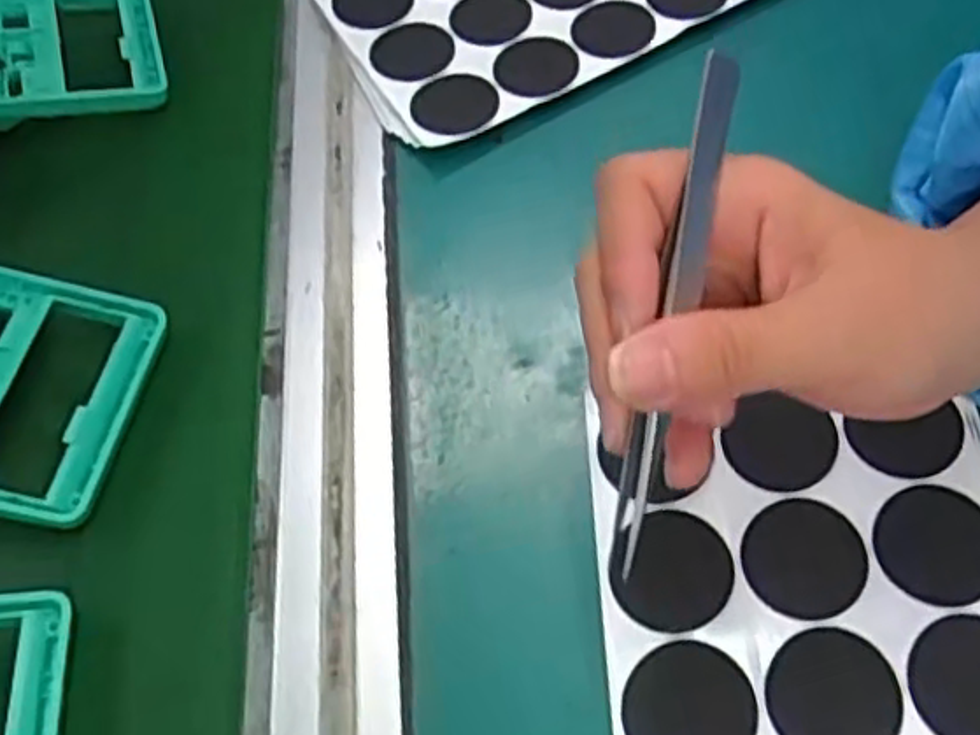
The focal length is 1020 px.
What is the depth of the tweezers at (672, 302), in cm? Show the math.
Opposite edges: (728, 55), (622, 582)
True size across the view ~ 12.6 cm
Size in pixels = sqrt((728 - 622)**2 + (582 - 55)**2) = 538 px
Depth = focal length * true size / size in pixels = 1020 * 12.6 / 538 = 23.9 cm
